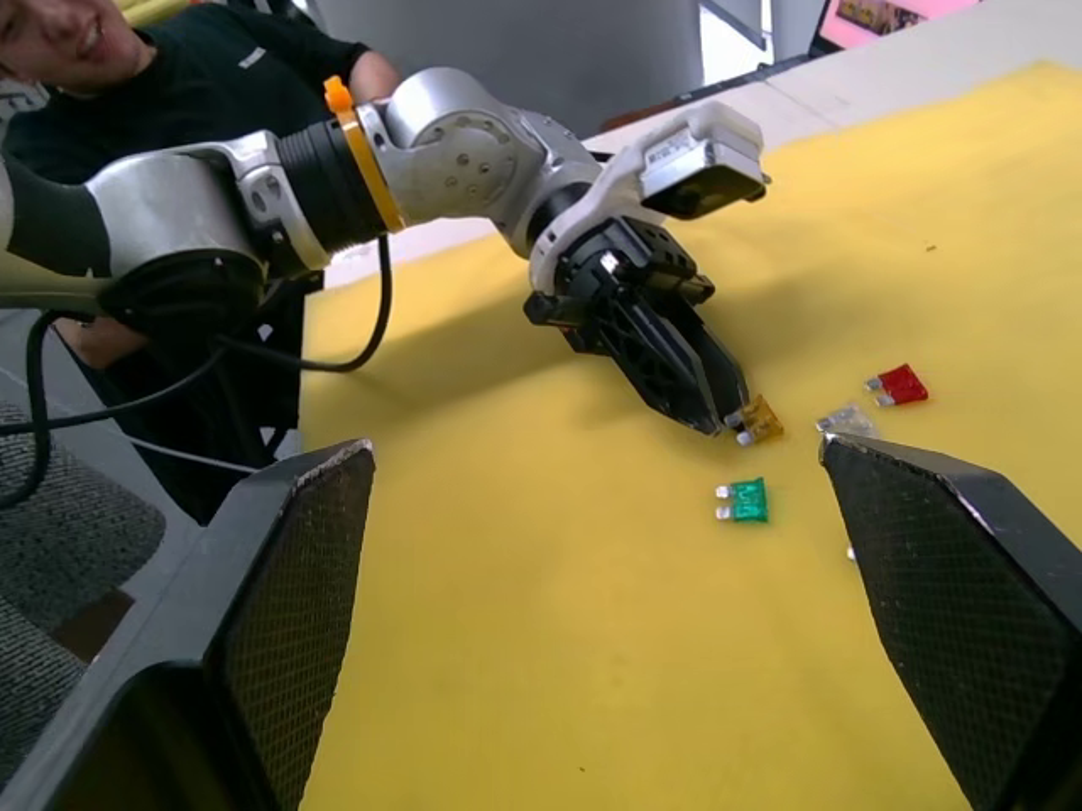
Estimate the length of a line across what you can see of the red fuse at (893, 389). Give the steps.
Actual size: about 1.8 cm
Edges: (877, 396), (919, 380)
Size in the image = sqrt((919 - 877)^2 + (396 - 380)^2) = 45 px
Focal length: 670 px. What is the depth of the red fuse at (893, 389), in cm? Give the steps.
Depth = focal length * actual size / size in the image = 670 * 1.8 / 45 = 26.8 cm
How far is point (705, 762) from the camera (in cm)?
19.6
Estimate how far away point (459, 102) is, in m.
0.302
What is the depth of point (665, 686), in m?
0.215
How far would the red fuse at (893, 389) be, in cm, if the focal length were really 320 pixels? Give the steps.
Depth = focal length * actual size / size in the image = 320 * 1.8 / 45 = 12.8 cm
